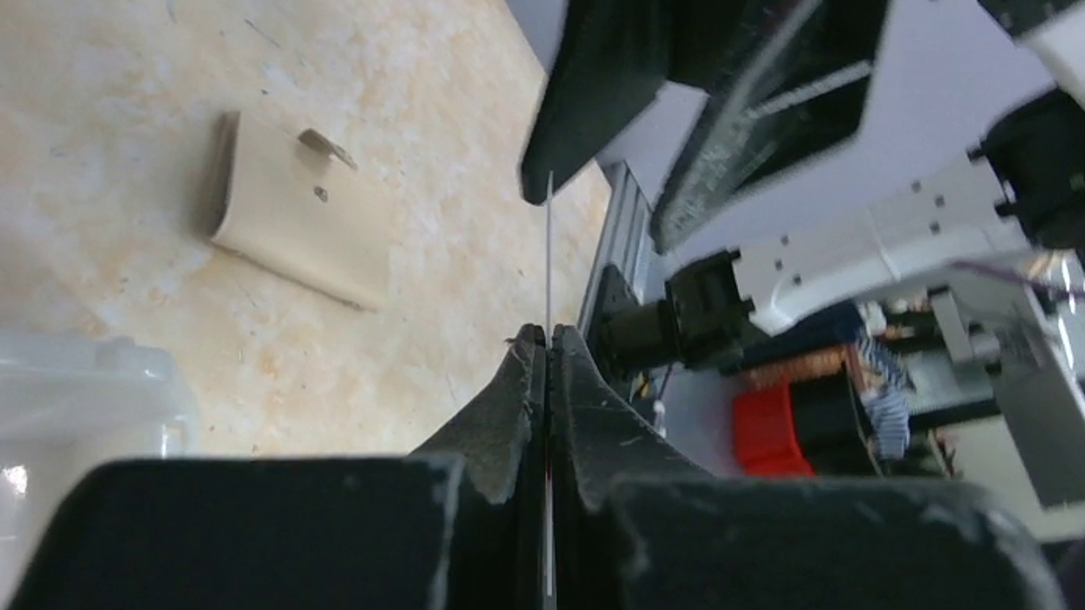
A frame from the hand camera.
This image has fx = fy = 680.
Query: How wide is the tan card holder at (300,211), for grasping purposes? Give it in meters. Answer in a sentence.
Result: I'd estimate 0.104 m.
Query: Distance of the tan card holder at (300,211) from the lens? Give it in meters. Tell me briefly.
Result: 0.338 m.
